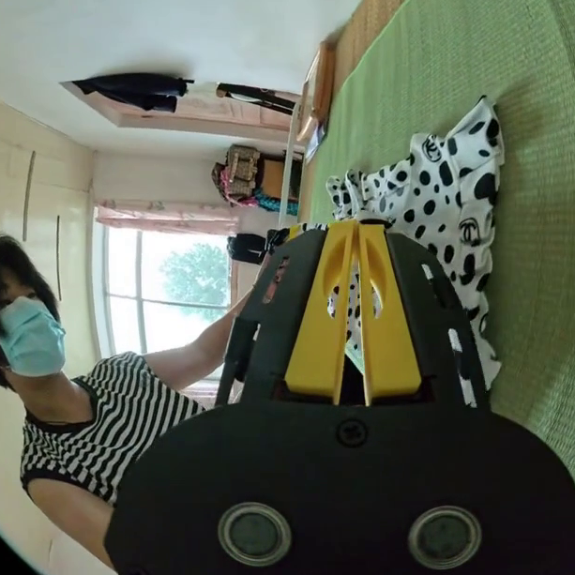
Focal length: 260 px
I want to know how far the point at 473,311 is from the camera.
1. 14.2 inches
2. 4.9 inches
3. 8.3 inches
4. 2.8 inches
3
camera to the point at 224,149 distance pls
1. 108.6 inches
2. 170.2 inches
1
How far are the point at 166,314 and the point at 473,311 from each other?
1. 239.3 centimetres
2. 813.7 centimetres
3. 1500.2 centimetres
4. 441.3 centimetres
4
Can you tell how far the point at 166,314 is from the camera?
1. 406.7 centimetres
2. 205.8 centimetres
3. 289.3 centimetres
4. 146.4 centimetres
1
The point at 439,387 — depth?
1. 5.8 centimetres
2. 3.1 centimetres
1
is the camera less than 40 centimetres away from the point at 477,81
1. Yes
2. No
1
